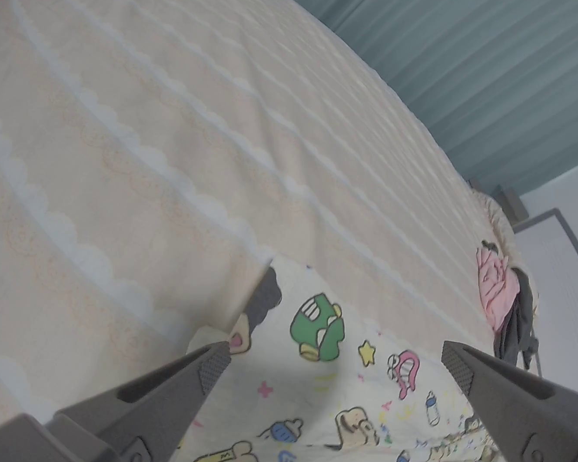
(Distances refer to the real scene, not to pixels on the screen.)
- Please determine how far apart the spot at <356, 137> and the spot at <439, 282> are.
- 27.7 centimeters
- Please determine how far apart the spot at <434, 63> and the spot at <214, 89> are.
- 133.5 centimeters
- Please determine how far apart the spot at <250, 384> and the spot at <173, 295> are.
- 6.5 centimeters
- Determine whether the spot at <434, 63> or the spot at <173, 295> is closer to the camera.
- The spot at <173, 295>
- Say whether the spot at <250, 384> is located less than 6 centimeters from the camera that shot this.
- No
